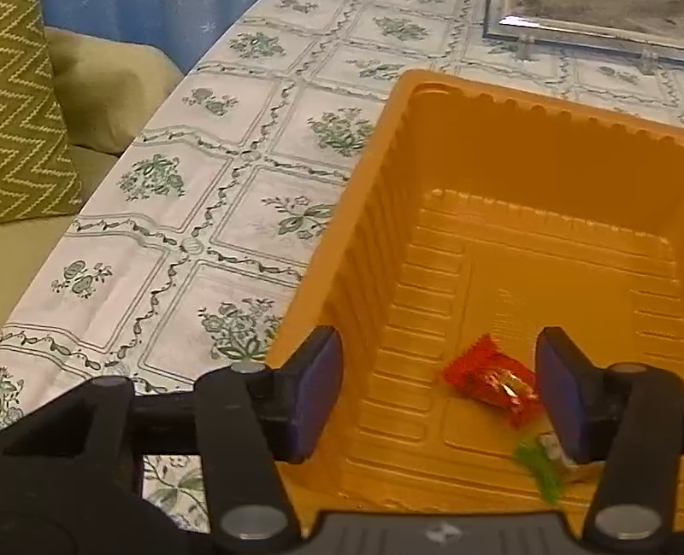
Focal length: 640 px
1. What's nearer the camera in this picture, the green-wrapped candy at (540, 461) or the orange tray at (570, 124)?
green-wrapped candy
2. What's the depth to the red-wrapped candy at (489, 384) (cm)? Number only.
26.9
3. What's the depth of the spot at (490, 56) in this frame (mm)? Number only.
508
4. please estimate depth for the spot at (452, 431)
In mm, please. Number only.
273
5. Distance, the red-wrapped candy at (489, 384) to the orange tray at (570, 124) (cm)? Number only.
16.7
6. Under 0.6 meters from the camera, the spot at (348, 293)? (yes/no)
yes
